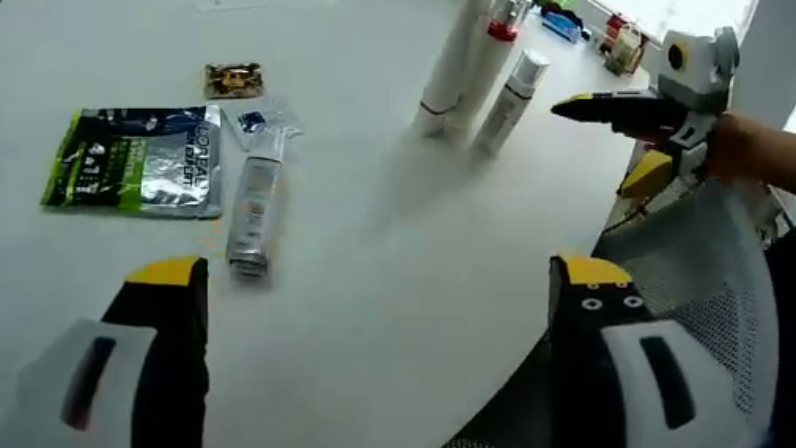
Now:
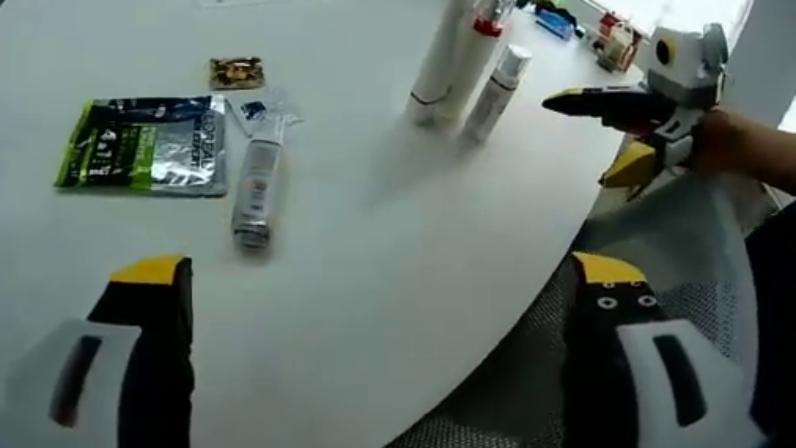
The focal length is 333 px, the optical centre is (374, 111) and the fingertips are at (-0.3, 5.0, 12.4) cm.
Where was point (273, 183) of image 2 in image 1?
[271, 205]
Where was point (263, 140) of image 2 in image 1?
[261, 157]
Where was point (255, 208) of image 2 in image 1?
[251, 235]
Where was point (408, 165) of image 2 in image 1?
[417, 181]
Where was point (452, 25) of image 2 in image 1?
[466, 30]
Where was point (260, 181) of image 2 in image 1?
[256, 204]
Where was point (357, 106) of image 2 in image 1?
[363, 116]
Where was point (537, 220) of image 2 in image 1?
[551, 231]
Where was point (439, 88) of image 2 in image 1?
[450, 97]
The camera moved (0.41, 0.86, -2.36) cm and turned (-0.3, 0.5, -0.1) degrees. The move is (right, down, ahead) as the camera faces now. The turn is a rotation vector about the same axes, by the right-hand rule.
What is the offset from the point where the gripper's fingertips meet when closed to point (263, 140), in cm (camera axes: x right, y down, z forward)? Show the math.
In image 1: (261, 157)
Lens distortion: small
Without the rotation = (261, 157) rotated by (0.3, -0.5, 0.1) degrees = (258, 155)
Shift in y = 155 − 140 = 15 px
Pixels from centre = 155 − 111 = 44 px
Depth = (focal length × move down − pixels from centre × move ahead) ÷ shift = (333 × 0.86 − 44 × (-2.36)) ÷ 15 = (286.38 − (-103.84)) ÷ 15 = 390.22 ÷ 15 = 26.0 cm
Right of the camera ≈ -9.0 cm
Down from the camera ≈ 2.4 cm
From the fingertips = (right, down, depth) − fingertips = (-9.0, 2.4, 26.0) − (-0.3, 5.0, 12.4) = (-8.7, -2.6, 13.6) cm
Would the fingertips close on that exact spot? no
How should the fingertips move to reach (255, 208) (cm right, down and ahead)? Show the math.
In image 1: (251, 235)
Lens distortion: too large to triangulate
Estimated depth ≈ 20.4 cm
Right of the camera ≈ -7.9 cm
Down from the camera ≈ 6.4 cm
From the fingertips = (right, down, depth) − fingertips = (-7.9, 6.4, 20.4) − (-0.3, 5.0, 12.4) = (-7.6, 1.4, 8.0) cm
Would the fingertips close on that exact spot? no
